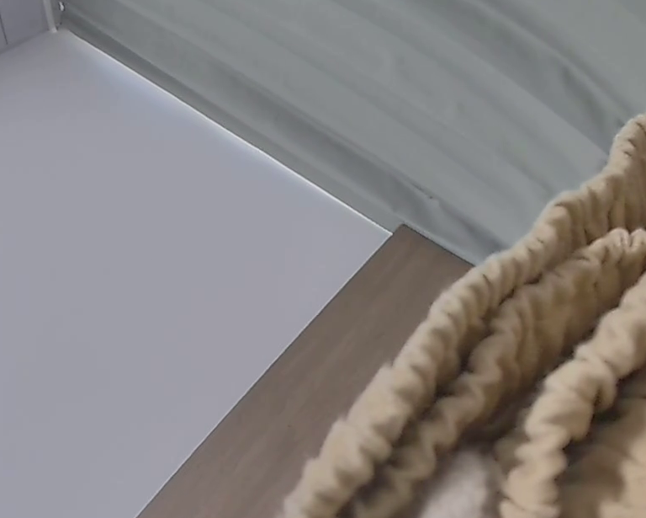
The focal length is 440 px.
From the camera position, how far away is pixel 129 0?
1.528 m

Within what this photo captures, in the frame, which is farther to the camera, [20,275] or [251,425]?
[20,275]

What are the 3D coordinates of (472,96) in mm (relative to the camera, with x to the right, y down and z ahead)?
(352, -400, 986)

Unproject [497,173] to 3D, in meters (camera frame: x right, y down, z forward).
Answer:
(0.450, -0.227, 1.070)

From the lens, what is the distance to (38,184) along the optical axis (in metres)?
1.383

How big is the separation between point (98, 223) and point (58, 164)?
0.352 metres

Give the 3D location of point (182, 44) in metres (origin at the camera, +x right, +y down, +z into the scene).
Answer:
(-0.529, -0.769, 1.496)

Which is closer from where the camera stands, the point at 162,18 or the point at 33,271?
the point at 33,271

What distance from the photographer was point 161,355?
3.605ft

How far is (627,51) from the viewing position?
696 millimetres

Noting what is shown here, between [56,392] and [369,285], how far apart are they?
866mm

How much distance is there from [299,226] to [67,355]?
2.507 ft

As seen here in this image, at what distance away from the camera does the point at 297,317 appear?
1.211 meters

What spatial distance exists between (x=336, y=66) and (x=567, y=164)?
2.221 feet

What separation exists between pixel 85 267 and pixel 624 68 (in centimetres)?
145.2

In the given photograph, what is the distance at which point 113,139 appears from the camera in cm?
154.2

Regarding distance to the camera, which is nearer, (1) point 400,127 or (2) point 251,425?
(2) point 251,425

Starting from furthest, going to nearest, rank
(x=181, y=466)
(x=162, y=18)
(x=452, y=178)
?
(x=162, y=18)
(x=452, y=178)
(x=181, y=466)

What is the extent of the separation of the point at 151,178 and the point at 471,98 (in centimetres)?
104.4

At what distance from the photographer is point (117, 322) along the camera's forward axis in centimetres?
113.7

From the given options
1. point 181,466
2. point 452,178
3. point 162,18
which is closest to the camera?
point 181,466

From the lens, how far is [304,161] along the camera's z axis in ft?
4.673

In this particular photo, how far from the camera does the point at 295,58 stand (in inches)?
49.01
